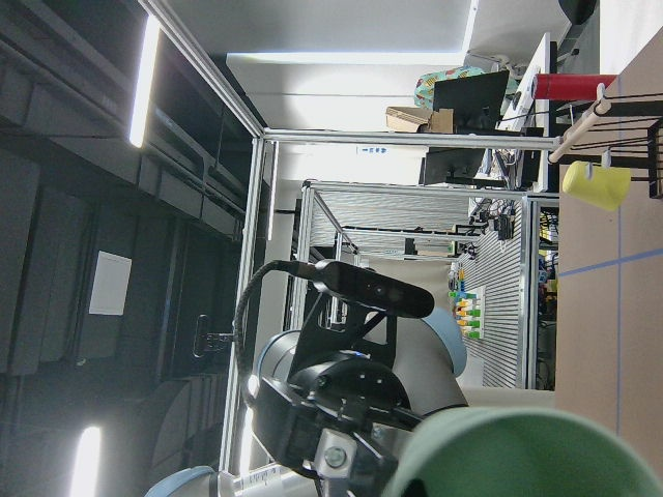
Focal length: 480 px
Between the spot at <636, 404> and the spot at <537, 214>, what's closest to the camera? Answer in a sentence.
The spot at <636, 404> is in front.

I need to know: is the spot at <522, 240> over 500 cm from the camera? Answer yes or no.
No.

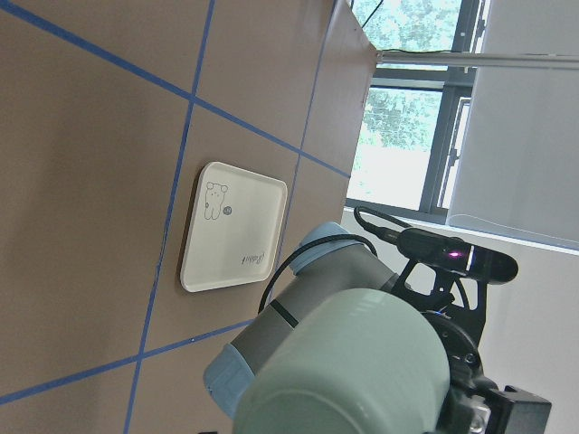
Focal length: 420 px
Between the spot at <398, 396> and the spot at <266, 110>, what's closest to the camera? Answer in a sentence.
The spot at <398, 396> is in front.

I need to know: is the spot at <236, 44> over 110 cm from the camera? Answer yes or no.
No.

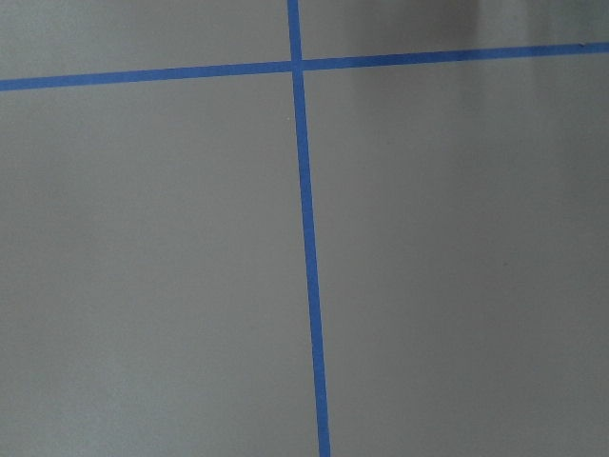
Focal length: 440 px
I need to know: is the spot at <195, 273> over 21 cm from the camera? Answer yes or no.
Yes.

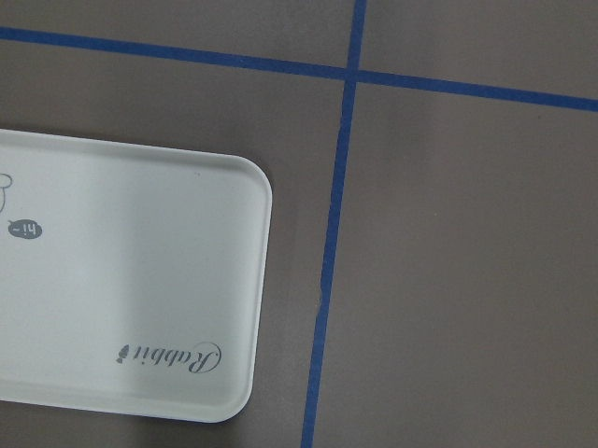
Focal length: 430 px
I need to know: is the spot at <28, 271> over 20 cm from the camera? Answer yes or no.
Yes.

